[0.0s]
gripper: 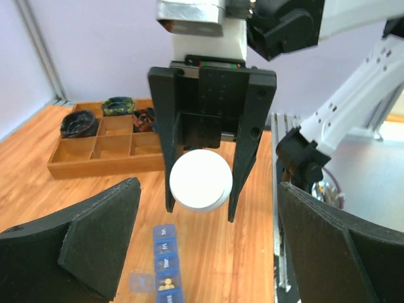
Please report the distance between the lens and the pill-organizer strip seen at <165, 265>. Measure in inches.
Somewhere near 15.6 in.
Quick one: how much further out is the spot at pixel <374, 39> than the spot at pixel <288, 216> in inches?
Close to 18.9 in.
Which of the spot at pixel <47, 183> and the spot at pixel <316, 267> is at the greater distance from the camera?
The spot at pixel <47, 183> sits farther back.
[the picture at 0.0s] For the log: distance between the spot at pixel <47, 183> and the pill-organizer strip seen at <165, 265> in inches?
Best guess: 13.5 in.
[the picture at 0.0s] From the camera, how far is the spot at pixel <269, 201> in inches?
It's roughly 20.6 in from the lens.
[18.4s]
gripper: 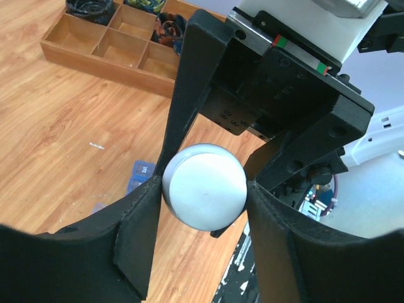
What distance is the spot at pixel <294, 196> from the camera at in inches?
Estimated at 17.9 in.
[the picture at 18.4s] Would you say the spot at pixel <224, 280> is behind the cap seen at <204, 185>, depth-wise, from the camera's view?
Yep
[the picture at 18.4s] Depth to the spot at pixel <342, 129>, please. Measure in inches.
About 4.8 in.
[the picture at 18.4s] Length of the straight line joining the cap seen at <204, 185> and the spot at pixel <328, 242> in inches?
Roughly 2.9 in.
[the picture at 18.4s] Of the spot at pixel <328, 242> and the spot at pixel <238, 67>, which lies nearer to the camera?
The spot at pixel <328, 242>.
